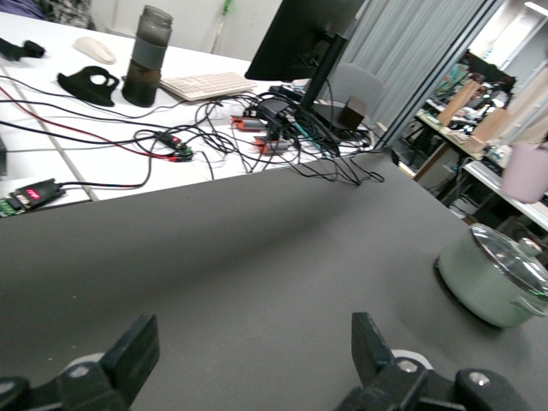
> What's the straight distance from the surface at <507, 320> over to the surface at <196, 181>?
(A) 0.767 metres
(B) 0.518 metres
(A)
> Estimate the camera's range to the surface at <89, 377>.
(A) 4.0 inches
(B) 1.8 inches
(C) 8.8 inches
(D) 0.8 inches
(A)
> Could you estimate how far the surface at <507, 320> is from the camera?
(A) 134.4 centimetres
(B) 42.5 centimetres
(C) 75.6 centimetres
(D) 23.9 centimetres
(C)
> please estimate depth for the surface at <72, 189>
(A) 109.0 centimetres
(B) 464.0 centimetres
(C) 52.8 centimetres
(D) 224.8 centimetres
(C)
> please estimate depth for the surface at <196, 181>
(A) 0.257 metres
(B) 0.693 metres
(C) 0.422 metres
(B)
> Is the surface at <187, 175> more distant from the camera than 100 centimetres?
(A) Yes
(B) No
(B)
